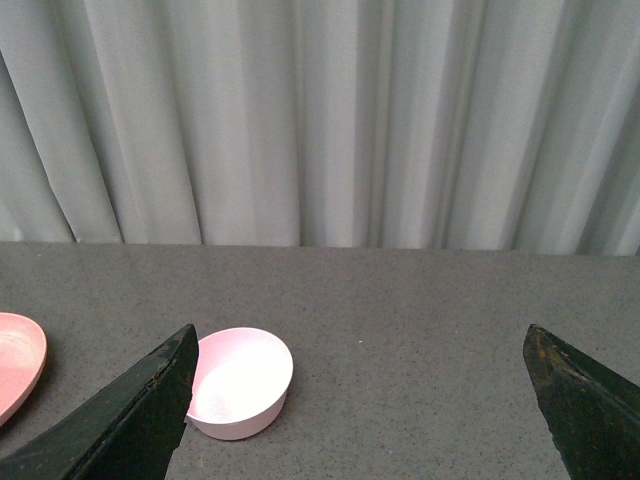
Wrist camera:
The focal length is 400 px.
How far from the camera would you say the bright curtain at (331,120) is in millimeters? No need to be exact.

593 millimetres

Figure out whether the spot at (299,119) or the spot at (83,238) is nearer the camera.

The spot at (299,119)

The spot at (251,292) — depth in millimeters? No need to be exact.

585 millimetres

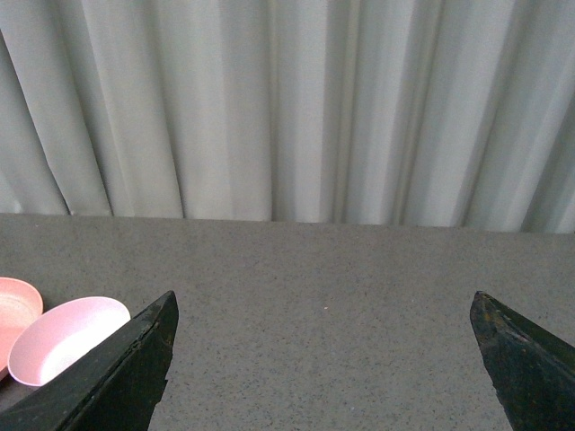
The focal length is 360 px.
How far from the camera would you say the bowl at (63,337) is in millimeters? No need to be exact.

430 millimetres

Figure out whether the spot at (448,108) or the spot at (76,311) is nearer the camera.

The spot at (76,311)

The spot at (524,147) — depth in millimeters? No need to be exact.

612 millimetres

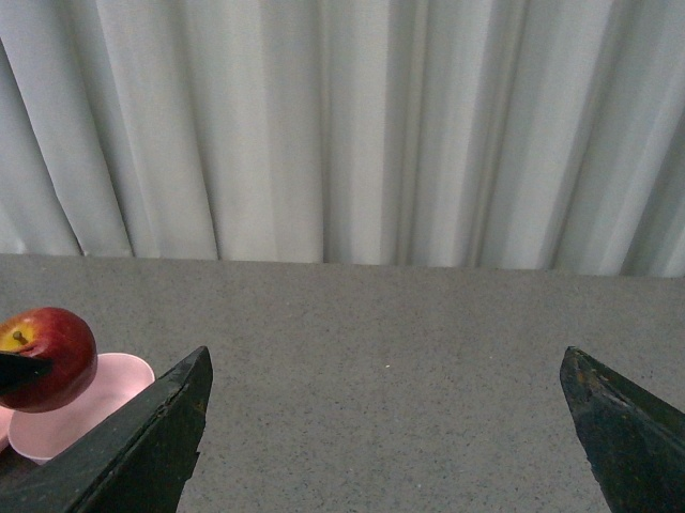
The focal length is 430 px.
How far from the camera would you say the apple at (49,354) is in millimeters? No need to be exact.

293 millimetres

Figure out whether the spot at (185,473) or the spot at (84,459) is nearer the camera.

The spot at (84,459)

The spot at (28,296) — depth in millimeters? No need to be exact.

611 millimetres

